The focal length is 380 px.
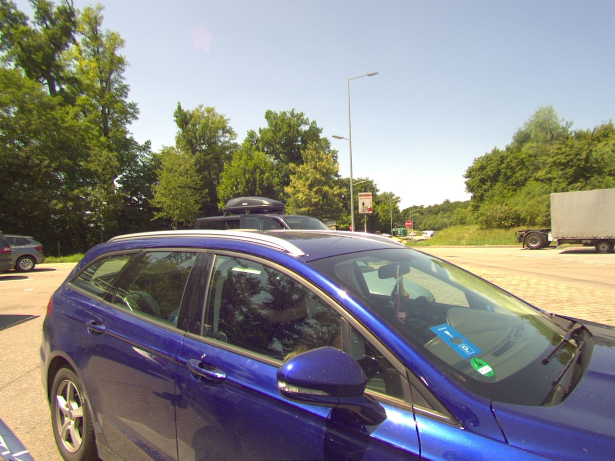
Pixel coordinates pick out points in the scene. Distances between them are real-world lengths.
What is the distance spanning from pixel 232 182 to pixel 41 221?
15.0m

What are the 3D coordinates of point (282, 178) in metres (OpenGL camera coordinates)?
(-4.49, 9.13, -68.72)

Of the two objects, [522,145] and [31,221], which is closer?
[31,221]

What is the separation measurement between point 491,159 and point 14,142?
4896 centimetres

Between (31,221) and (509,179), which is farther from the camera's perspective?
(509,179)

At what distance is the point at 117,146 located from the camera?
3498 centimetres

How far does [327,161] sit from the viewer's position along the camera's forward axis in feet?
80.5

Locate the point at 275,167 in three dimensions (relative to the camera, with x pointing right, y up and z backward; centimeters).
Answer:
(-586, 1117, -6961)

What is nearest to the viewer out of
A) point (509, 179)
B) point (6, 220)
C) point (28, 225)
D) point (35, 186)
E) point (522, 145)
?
point (6, 220)

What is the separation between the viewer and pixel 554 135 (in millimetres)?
42847

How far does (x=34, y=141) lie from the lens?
24.8m

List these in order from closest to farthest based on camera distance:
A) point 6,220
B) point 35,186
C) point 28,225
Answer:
point 6,220 → point 28,225 → point 35,186

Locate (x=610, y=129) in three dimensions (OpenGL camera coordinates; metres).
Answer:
(31.52, 10.23, -41.10)

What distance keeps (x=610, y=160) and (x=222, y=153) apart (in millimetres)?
43931

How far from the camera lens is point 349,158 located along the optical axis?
89.7ft

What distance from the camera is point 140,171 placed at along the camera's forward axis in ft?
125

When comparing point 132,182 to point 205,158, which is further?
point 205,158

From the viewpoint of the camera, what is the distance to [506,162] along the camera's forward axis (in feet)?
150

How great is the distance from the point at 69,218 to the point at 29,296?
19.7 meters

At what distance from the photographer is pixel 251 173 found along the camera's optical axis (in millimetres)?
35236

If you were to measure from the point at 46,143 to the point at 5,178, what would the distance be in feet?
10.9

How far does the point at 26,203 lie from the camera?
2389 centimetres

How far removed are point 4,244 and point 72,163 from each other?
14.2 meters
